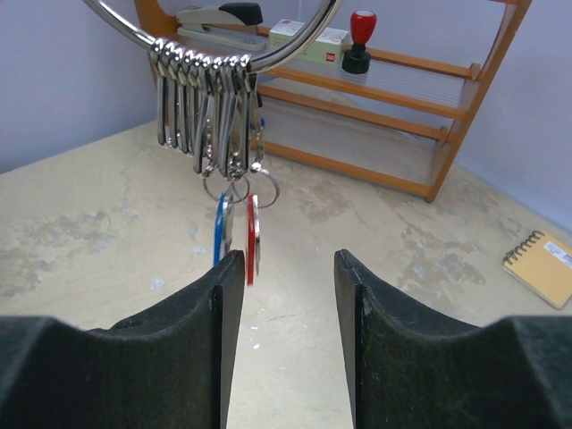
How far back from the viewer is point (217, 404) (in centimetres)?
9.7

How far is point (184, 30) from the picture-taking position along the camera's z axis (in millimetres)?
573

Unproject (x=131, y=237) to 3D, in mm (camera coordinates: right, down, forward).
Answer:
(-223, 25, 487)

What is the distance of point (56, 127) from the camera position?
0.605 m

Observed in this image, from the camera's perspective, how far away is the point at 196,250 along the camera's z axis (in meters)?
0.478

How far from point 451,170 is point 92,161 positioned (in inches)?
24.48

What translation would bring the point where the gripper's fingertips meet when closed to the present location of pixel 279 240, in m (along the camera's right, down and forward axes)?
(-0.017, 0.015, 0.346)

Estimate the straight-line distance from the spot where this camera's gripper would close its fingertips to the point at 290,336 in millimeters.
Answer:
281

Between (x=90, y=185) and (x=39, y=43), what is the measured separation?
22.2 centimetres

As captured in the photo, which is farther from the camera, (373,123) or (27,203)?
(373,123)

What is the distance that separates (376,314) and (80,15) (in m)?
0.661

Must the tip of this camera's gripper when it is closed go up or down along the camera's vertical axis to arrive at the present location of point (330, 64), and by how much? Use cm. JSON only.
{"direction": "up", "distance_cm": 24.8}

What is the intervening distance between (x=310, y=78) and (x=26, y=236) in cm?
45.1

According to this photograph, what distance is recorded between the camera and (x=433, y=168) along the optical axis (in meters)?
0.586

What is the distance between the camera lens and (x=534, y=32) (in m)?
0.487

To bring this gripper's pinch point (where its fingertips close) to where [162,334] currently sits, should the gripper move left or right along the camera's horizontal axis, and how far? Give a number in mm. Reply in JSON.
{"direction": "left", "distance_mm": 21}

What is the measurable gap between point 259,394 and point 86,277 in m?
0.265

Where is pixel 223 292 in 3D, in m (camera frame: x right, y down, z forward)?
(-0.020, 0.022, 0.103)

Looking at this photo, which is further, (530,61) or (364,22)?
(530,61)

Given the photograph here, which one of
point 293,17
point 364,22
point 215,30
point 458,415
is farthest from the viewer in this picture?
point 293,17

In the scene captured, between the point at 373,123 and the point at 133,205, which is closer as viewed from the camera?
the point at 133,205

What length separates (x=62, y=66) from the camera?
1.830 feet

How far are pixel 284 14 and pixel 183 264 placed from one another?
621 millimetres

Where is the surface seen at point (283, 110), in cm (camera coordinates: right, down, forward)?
(-1.7, -22.3, 71.8)

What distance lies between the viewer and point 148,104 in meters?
0.689

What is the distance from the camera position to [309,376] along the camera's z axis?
1.232ft

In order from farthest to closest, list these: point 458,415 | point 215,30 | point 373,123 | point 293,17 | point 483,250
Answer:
point 293,17
point 373,123
point 215,30
point 483,250
point 458,415
